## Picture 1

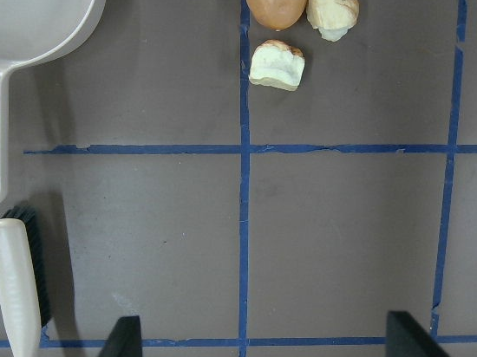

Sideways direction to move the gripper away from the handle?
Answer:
right
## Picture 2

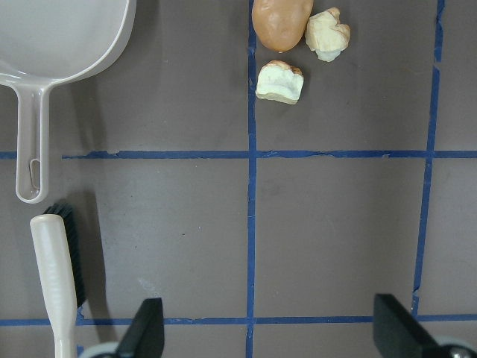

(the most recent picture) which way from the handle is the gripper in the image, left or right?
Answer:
right
